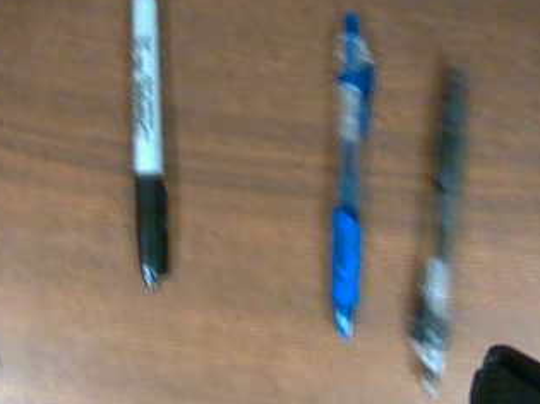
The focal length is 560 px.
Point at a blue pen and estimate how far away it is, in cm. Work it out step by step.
Pixel: (357, 69)
Edge pixels: (346, 338), (358, 21)
Size in pixels = sqrt((358 - 346)^2 + (338 - 21)^2) = 317 px
Physical size: about 14.4 cm
Depth = focal length * physical size / size in pixels = 560 * 14.4 / 317 = 25.4 cm
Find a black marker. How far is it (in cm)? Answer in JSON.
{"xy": [148, 161], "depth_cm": 25.0}
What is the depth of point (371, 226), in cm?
25.3
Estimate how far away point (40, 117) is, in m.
0.26
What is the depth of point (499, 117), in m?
0.25
